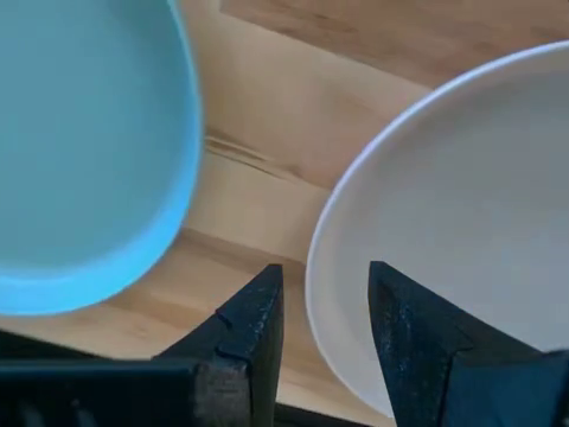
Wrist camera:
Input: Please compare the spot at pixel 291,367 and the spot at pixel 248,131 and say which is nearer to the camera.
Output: The spot at pixel 248,131
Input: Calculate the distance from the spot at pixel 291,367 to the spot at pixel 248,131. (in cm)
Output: Around 13.4 cm
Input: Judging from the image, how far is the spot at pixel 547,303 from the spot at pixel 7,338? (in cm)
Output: Around 28.1 cm
